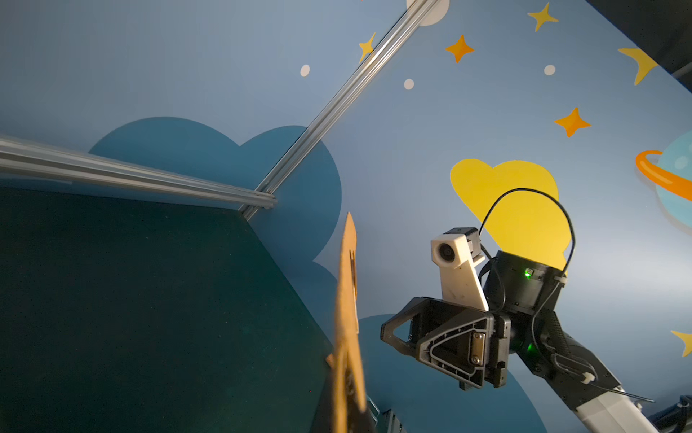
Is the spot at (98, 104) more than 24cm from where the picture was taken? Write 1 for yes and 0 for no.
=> 1
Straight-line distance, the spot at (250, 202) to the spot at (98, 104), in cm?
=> ~35.4cm
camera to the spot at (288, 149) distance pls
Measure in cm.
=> ~68.7cm
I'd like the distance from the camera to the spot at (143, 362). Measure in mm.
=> ~317mm
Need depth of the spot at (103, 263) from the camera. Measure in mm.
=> ~354mm
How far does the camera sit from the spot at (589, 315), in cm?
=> ~53.3cm
